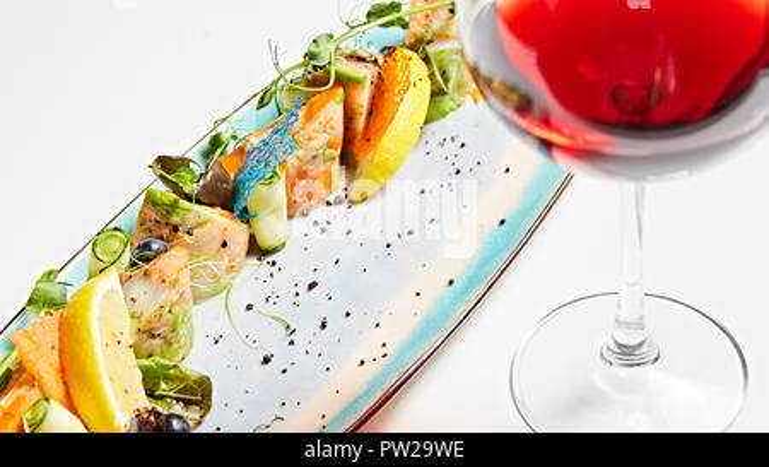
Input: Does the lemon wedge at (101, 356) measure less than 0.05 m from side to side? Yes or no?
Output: yes
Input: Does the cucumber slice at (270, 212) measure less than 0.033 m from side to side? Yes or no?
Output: yes
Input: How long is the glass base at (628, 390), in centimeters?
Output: 8.1
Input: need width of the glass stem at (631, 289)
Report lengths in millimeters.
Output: 7
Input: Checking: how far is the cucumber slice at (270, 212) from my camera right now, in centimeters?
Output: 68.9
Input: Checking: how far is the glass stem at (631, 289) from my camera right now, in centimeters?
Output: 62.1
